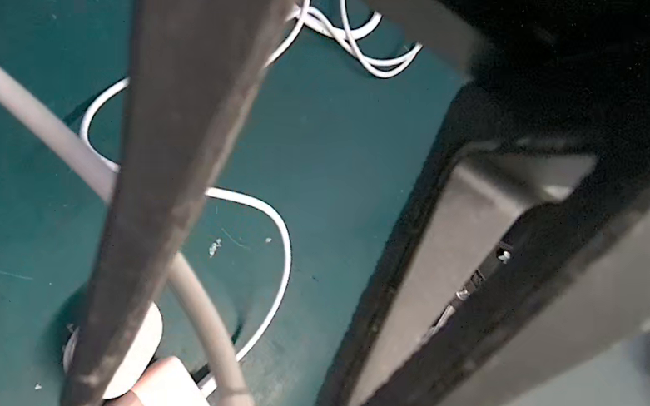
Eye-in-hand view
Between the surface at column 195, row 390 and the surface at column 315, row 71, the nearer to the camera turns out to be the surface at column 195, row 390.
Between the surface at column 47, row 319 and the surface at column 235, row 319, the nearer to the camera turns out to be the surface at column 47, row 319.
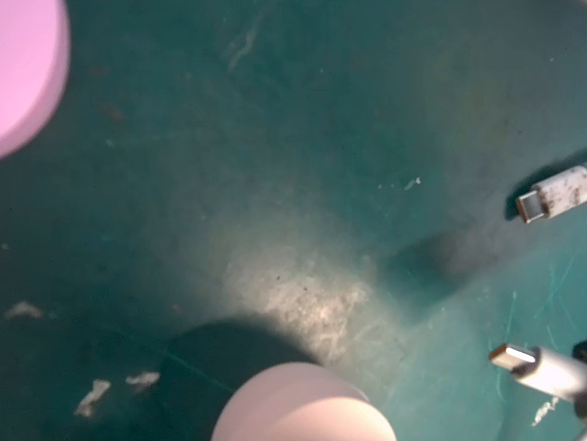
Between the surface at column 412, row 200 and the surface at column 177, row 243, the nearer to the camera turns out to be the surface at column 177, row 243.
